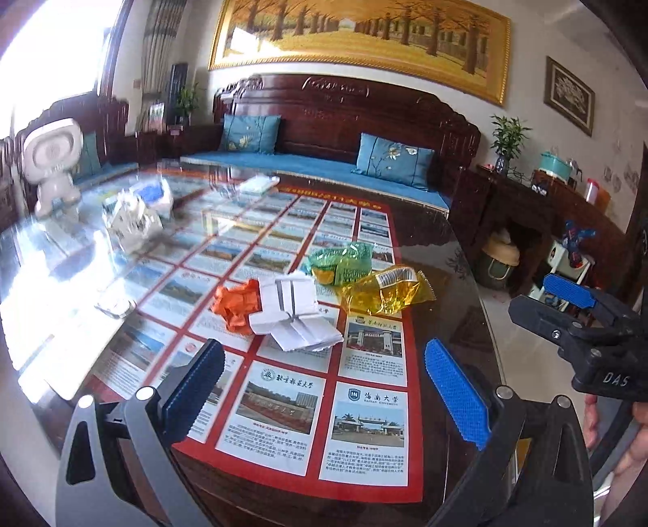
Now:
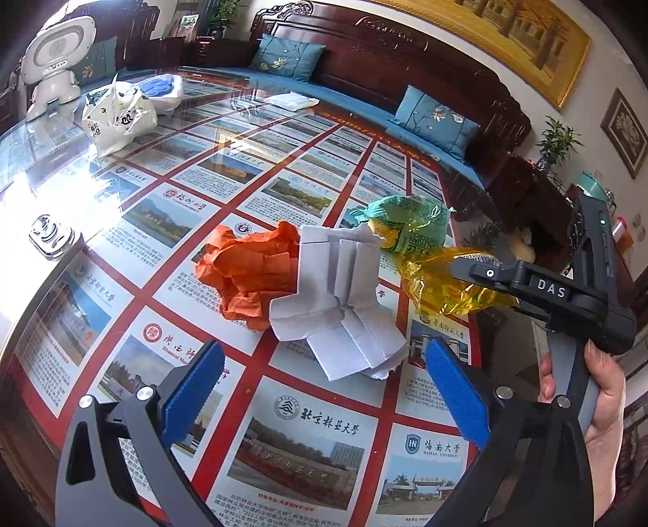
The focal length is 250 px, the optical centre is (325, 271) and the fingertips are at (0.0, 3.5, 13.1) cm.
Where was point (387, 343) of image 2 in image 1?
[322, 334]
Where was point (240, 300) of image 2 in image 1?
[234, 319]
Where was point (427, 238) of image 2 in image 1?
[358, 270]
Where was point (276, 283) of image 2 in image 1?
[252, 308]
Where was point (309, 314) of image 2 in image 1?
[271, 323]
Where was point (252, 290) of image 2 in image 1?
[240, 312]
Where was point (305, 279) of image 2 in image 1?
[266, 304]
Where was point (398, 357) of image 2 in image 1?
[332, 341]
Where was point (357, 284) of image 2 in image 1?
[298, 304]
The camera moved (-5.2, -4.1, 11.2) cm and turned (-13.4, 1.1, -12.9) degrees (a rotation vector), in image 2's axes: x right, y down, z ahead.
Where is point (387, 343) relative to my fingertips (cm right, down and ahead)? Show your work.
In image 1: (322, 334)
Lens distortion: small
With the camera's turn undone = (322, 334) rotated by (13.4, -1.1, 12.9) degrees = (310, 272)
Shift in x = 310 − 387 = -77 px
Pixels from centre = 310 − 325 = -15 px
Depth = (focal length × move right − pixels from centre × move ahead) ÷ shift = (250 × (-5.2) − (-15) × 11.2) ÷ (-77) = (-1300 − (-168)) ÷ (-77) = -1132 ÷ (-77) = 14.7 cm
Right of the camera ≈ 3.9 cm
Down from the camera ≈ 4.5 cm
From the fingertips = (right, down, depth) − fingertips = (3.9, 4.5, 14.7) − (0.0, 3.5, 13.1) = (3.9, 1.0, 1.6) cm
Is that point where the fingertips would close? maybe
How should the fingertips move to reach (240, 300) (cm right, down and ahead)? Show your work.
In image 1: (234, 319)
Lens distortion: small
With the camera's turn undone = (234, 319) rotated by (13.4, -1.1, 12.9) degrees = (227, 239)
Shift in y = 239 − 300 = -61 px
Pixels from centre = 239 − 271 = -32 px
Depth = (focal length × move down − pixels from centre × move ahead) ÷ shift = (250 × (-4.1) − (-32) × 11.2) ÷ (-61) = (-1025 − (-358.4)) ÷ (-61) = -666.6 ÷ (-61) = 10.9 cm
Right of the camera ≈ -3.9 cm
Down from the camera ≈ 1.4 cm
From the fingertips = (right, down, depth) − fingertips = (-3.9, 1.4, 10.9) − (0.0, 3.5, 13.1) = (-3.9, -2.1, -2.2) cm
Is that point where the fingertips would close? no
